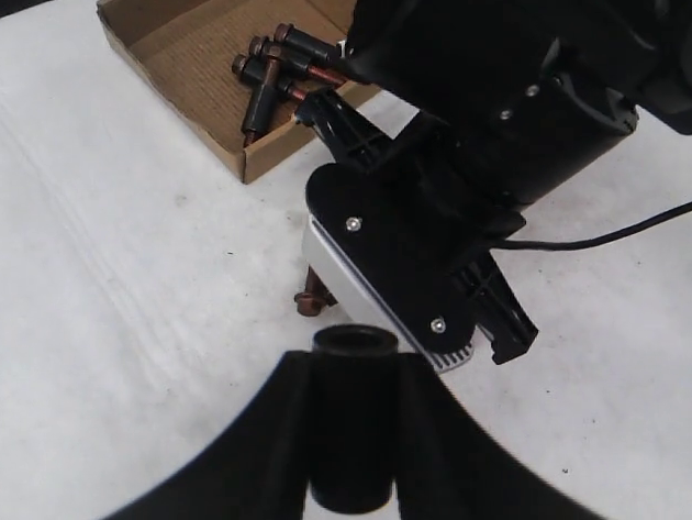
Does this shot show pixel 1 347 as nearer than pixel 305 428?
No

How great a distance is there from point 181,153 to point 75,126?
0.071 meters

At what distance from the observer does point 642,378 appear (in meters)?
0.350

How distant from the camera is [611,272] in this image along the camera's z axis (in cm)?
37.6

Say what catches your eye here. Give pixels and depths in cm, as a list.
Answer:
- cardboard box (181, 46): 39.5 cm
- black sleeve (353, 435): 10.7 cm

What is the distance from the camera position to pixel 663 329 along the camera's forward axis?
1.197 ft

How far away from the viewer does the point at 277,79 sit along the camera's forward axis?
1.221 feet

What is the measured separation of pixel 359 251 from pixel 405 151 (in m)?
0.044

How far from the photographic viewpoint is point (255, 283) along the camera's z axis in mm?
337

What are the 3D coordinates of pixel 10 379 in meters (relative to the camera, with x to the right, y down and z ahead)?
(-0.181, 0.064, 0.299)

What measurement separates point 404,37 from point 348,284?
7.8cm

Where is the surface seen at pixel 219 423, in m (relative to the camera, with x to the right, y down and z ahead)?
(-0.070, 0.090, 0.304)

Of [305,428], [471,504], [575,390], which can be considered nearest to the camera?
[471,504]

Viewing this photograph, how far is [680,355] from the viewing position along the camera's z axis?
0.359 meters

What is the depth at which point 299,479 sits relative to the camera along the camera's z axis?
9.6 cm

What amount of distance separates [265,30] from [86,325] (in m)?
0.250

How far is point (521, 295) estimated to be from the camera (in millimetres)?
359

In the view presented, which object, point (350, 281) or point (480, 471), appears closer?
point (480, 471)
